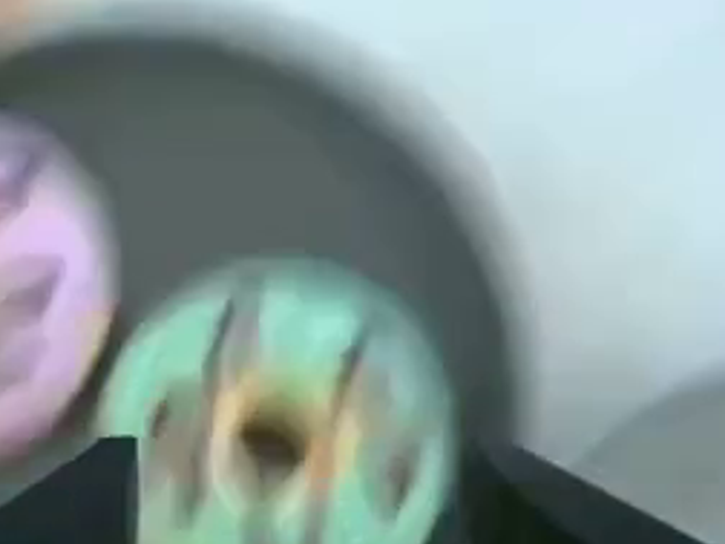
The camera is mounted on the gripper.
### Which sits closer to the camera, the spot at pixel (683,306) or the spot at pixel (303,404), in this frame?
the spot at pixel (303,404)

### depth of the spot at pixel (286,257)
No need to be exact.
~25 cm

### Depth estimate for the spot at pixel (674,421), please. No need to be exact.
~24 cm

### distance the spot at pixel (683,306) and the spot at pixel (412,401)
No need to be exact.
~9 cm

### The spot at pixel (412,401) — depth? No need to be exact.
~22 cm

### What distance is the spot at pixel (510,142) from the camera at? No need to be exact.
~28 cm

### depth from camera for the spot at pixel (694,151)
No need to be exact.
~29 cm

